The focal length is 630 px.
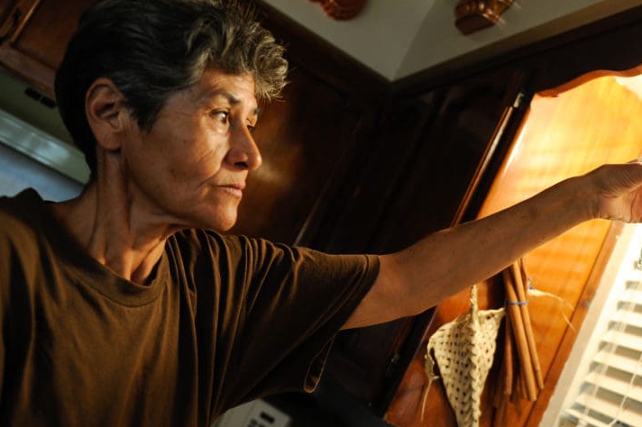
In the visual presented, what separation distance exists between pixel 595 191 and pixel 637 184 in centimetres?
7

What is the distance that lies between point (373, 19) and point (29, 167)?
156 cm

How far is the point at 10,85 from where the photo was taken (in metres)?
2.31

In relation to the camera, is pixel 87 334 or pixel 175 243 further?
pixel 175 243

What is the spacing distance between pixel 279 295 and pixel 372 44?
68.9 inches

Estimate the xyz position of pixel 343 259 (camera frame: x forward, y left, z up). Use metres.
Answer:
(1.09, -0.04, -0.08)

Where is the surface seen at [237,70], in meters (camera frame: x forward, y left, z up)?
(0.98, 0.13, 0.22)

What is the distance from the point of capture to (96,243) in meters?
0.89

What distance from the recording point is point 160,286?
0.92m

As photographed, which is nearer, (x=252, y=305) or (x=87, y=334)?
(x=87, y=334)

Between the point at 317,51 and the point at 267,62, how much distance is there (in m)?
1.53

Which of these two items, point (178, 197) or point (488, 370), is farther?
point (488, 370)

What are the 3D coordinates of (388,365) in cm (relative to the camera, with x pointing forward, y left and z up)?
(161, -17, -39)

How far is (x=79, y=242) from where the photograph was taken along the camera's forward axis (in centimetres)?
87

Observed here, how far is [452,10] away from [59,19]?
143 cm

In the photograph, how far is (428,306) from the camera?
1131 mm

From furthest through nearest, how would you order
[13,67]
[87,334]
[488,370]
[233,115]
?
[13,67]
[488,370]
[233,115]
[87,334]

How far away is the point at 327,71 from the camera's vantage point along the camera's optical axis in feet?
8.28

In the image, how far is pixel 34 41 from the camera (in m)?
2.20

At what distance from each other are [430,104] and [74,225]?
1.50 meters

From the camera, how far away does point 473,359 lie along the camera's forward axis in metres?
1.50

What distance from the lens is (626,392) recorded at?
1.50 metres

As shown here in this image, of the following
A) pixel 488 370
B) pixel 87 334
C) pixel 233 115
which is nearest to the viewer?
pixel 87 334
